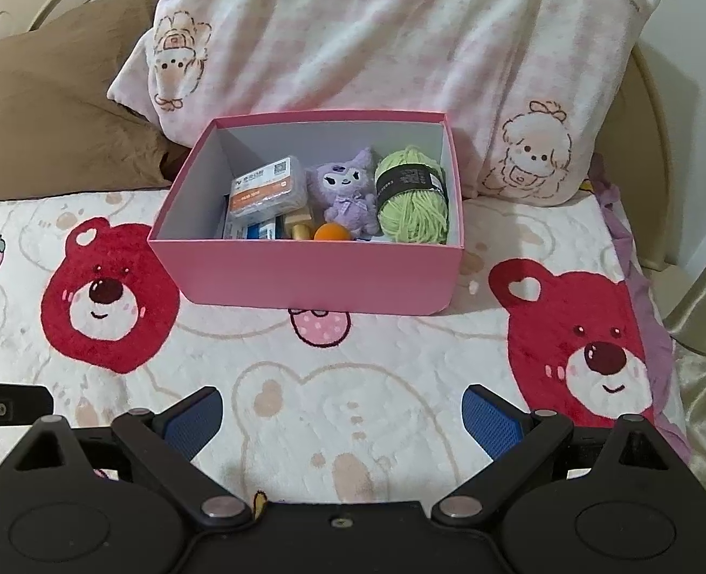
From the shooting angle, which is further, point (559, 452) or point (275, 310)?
point (275, 310)

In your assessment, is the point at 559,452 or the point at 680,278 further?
the point at 680,278

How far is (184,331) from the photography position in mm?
399

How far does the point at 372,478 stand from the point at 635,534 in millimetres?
292

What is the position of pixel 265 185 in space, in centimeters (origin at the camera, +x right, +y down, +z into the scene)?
(-9.5, -11.2, 42.5)

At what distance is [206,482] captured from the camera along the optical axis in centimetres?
6.1

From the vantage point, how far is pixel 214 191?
47.1cm

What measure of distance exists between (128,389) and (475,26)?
1.786 ft

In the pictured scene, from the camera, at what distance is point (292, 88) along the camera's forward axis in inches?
17.79

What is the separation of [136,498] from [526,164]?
0.50 m

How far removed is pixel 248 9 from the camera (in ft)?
1.27

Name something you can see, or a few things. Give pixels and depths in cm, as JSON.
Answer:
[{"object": "fuzzy purple plush toy", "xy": [349, 194], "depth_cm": 44.8}, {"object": "orange-and-white packet", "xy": [268, 189], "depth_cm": 42.1}, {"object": "bear-print cloth blanket", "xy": [346, 385], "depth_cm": 35.9}, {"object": "pink rectangular cardboard box", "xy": [314, 280], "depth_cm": 36.3}]

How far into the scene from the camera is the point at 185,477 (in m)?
0.06

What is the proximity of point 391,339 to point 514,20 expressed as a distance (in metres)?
0.38

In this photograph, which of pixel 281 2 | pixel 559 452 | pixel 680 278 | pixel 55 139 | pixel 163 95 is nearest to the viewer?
pixel 559 452

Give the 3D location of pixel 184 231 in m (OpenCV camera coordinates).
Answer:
(-0.181, -0.061, 0.404)

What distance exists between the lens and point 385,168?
0.44m

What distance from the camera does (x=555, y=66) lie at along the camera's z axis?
1.224 feet
